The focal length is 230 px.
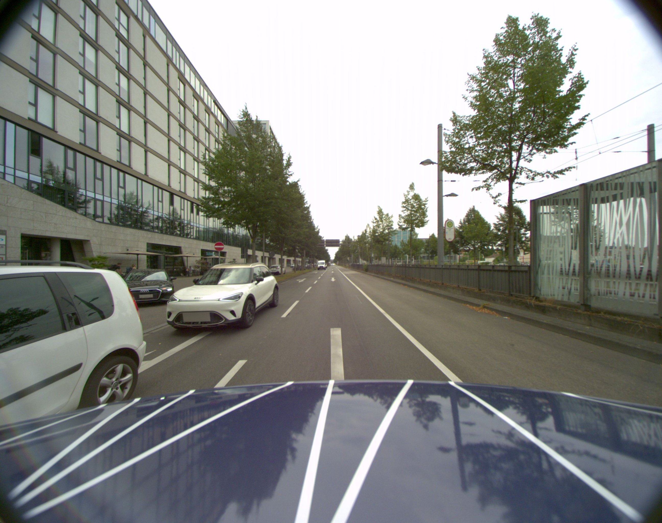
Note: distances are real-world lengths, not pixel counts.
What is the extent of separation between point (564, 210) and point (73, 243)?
2915 centimetres

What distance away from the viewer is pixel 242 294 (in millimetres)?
5741

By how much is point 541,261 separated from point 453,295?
4.14 meters

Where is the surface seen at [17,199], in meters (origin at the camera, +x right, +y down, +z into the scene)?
(-18.91, -3.86, 13.96)

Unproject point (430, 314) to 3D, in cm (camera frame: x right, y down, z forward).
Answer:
(310, 158, 731)

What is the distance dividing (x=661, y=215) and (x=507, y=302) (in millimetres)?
3846

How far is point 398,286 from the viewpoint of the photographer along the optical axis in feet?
51.4

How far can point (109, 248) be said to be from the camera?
19.7 metres

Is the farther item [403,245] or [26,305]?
[403,245]

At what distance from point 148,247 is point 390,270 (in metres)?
24.6

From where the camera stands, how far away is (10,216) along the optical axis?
13.6 metres

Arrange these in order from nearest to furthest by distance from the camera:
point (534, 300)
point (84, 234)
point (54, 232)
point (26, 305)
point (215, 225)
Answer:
point (26, 305) → point (534, 300) → point (54, 232) → point (84, 234) → point (215, 225)

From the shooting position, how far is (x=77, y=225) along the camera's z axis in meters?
17.2

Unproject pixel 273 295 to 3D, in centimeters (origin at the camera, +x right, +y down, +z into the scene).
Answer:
(-210, 112, 833)

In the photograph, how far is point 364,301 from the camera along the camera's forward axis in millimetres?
9905

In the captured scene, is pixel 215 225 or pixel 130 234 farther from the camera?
pixel 215 225

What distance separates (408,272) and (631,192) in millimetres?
11542

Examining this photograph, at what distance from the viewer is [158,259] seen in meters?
25.6

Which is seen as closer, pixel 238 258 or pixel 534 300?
pixel 534 300

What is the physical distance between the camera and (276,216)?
17.0 metres

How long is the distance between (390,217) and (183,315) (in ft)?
82.4

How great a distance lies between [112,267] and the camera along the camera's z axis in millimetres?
16340

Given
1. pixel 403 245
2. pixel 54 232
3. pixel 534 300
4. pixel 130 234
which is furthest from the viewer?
pixel 403 245
